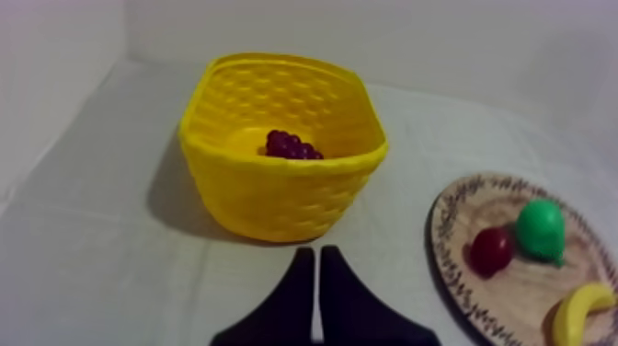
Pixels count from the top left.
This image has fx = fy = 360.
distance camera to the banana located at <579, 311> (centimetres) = 28.1
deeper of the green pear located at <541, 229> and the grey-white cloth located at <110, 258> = green pear
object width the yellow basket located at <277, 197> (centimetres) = 17.3
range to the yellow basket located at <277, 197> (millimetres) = 297
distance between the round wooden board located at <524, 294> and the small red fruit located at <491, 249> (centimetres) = 7.9
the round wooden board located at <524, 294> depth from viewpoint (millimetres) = 338
